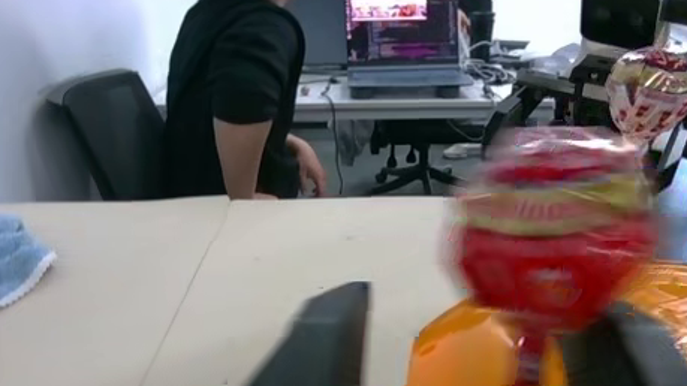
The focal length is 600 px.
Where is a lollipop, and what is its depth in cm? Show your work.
Pixel: (650, 86)
Edge pixels: (642, 50), (659, 134)
Apparent size = sqrt((659 - 642)^2 + (134 - 50)^2) = 86 px
Physical size ≈ 2.8 cm
Distance = focal length * physical size / apparent size = 600 * 2.8 / 86 = 19.5 cm
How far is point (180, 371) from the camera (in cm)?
44.8
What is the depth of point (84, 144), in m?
0.973
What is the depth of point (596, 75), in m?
0.336
